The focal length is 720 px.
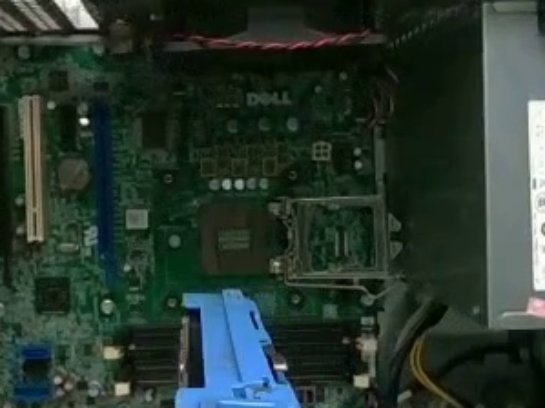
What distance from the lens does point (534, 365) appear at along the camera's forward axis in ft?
1.54

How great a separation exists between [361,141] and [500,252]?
0.489ft

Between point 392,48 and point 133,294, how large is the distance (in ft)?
0.69

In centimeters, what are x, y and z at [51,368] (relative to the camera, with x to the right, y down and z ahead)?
(-13.4, 10.0, 42.7)

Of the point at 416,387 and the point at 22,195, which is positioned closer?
the point at 22,195

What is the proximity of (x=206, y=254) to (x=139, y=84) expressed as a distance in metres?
0.11

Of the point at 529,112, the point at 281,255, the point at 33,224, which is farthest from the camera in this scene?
the point at 281,255

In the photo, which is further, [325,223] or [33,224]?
[325,223]

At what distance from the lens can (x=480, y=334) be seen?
0.47 meters

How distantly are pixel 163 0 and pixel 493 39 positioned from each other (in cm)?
13.5

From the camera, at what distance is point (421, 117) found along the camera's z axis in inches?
15.02

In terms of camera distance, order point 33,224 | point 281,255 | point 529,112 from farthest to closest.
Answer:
point 281,255
point 33,224
point 529,112

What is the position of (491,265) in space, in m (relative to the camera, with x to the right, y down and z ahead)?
(0.088, 0.025, 0.307)

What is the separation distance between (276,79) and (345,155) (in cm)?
6.2

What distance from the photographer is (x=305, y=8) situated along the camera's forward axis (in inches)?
11.41

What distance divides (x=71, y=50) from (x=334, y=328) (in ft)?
0.75

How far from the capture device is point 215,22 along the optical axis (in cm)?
28.8

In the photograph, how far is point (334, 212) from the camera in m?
0.44

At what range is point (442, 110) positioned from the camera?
1.152 ft

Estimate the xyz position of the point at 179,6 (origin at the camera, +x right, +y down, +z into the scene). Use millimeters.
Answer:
(-38, -82, 292)

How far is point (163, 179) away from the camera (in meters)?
0.43

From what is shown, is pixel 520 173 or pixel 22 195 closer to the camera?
pixel 520 173

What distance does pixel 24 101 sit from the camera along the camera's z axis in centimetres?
40.2
